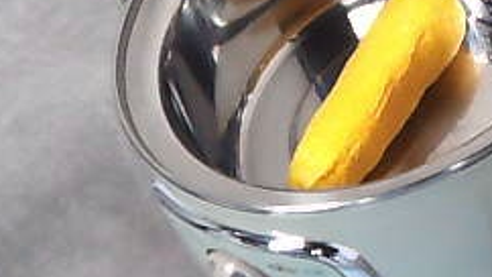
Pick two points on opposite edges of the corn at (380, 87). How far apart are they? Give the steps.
True size ~ 4.2 cm
Endpoints: (345, 61), (413, 113)
Apparent size = sqrt((413 - 345)**2 + (113 - 61)**2) = 86 px
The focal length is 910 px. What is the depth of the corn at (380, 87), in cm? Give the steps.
Depth = focal length * true size / apparent size = 910 * 4.2 / 86 = 44.4 cm
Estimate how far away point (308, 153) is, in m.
0.429
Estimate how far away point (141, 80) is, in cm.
43.6
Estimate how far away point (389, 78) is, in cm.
43.6
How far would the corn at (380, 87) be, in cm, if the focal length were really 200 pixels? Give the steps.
Depth = focal length * true size / apparent size = 200 * 4.2 / 86 = 9.8 cm
